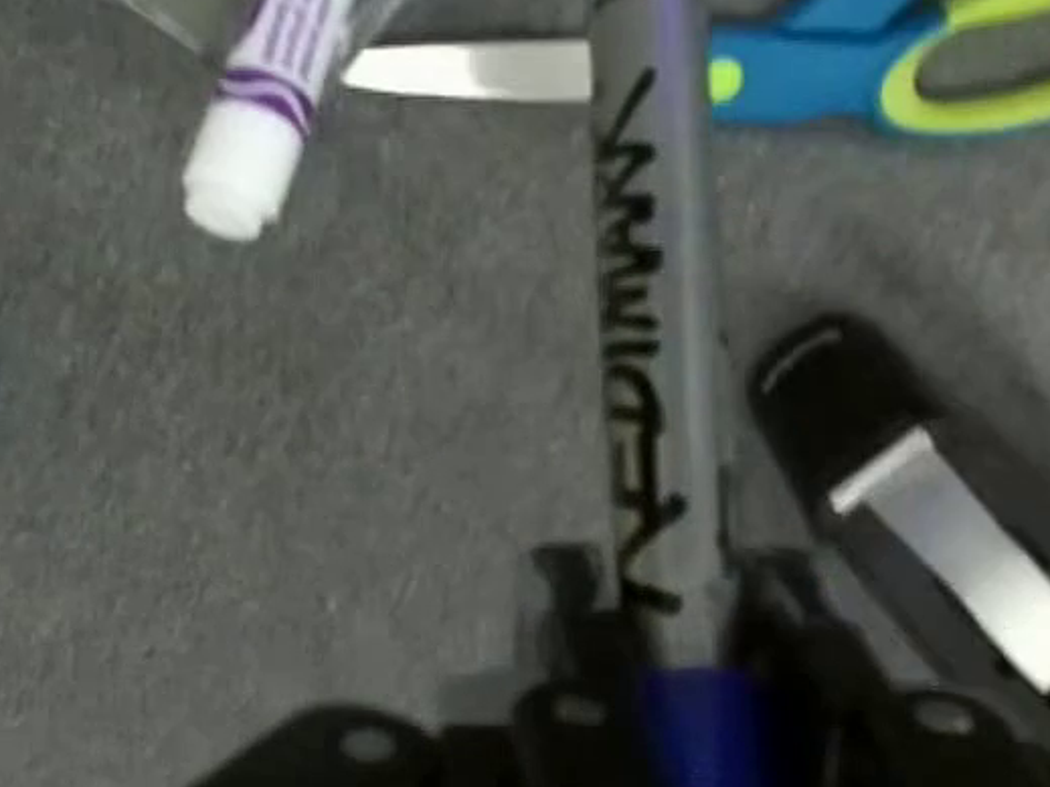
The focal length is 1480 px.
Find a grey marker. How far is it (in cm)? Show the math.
Position in the image: (658, 223)
Opposite edges: (596, 231), (712, 225)
Size in the image = √((712 - 596)² + (231 - 225)²) = 116 px
Physical size ≈ 1.3 cm
Distance from the camera = focal length · physical size / size in the image = 1480 · 1.3 / 116 = 16.6 cm
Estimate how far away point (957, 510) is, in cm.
32.3
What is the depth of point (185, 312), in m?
0.352
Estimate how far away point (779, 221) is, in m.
0.361
